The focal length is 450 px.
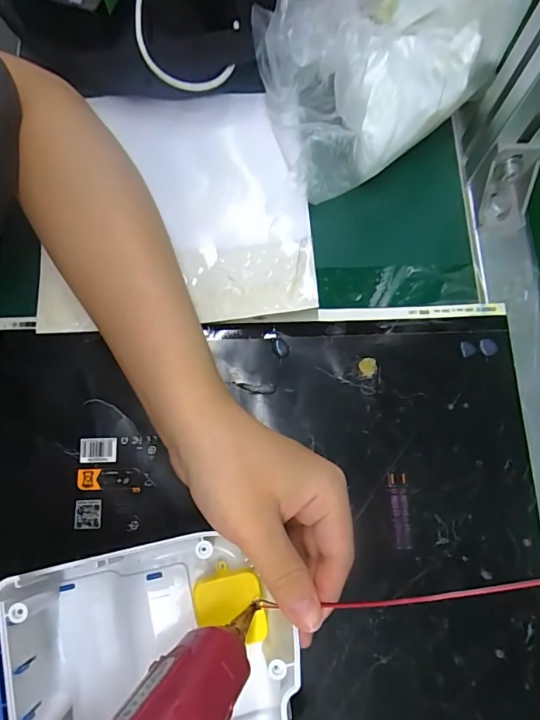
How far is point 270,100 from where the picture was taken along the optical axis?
0.368 metres

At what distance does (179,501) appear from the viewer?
0.915 ft

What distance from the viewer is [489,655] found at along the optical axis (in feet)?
0.827

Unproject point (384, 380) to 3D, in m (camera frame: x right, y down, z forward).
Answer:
(0.077, 0.017, 0.305)

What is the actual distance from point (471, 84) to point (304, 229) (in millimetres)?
154

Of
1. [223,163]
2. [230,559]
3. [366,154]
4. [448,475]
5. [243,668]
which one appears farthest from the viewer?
[223,163]

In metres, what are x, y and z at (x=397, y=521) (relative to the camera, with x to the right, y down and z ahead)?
(0.082, 0.106, 0.279)

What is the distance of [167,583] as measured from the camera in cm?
24.1

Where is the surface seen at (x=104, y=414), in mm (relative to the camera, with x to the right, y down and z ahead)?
(-112, 39, 294)

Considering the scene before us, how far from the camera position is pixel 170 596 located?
0.240 m

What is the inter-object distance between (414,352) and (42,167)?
0.258 meters

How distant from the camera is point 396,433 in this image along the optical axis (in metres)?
0.296

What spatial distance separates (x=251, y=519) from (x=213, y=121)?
1.013 feet

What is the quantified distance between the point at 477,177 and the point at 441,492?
22.5 cm

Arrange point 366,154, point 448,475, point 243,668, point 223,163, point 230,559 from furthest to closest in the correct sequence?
point 223,163
point 366,154
point 448,475
point 230,559
point 243,668

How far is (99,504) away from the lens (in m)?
0.274

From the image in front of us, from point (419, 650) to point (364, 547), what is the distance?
0.066m

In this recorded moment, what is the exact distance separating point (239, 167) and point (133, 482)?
24.5 cm

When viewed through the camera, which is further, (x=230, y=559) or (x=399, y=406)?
(x=399, y=406)

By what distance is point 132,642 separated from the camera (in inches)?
9.19

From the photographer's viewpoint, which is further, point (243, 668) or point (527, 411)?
point (527, 411)

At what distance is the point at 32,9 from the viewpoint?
0.384 meters

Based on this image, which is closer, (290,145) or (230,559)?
(230,559)
